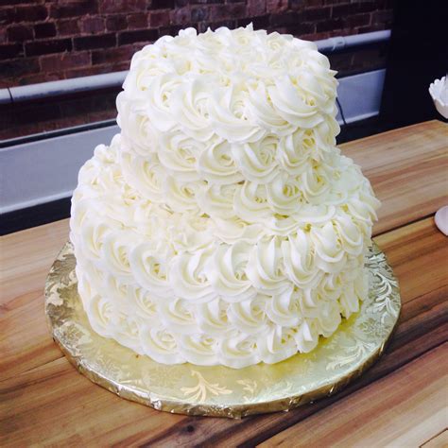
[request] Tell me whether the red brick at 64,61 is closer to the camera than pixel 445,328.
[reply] no
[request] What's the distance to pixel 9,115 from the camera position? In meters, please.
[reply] around 3.32 m
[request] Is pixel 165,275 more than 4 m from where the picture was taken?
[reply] no
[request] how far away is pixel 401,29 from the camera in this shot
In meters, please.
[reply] around 4.20 m
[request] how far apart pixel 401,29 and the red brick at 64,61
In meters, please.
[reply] around 1.78 m
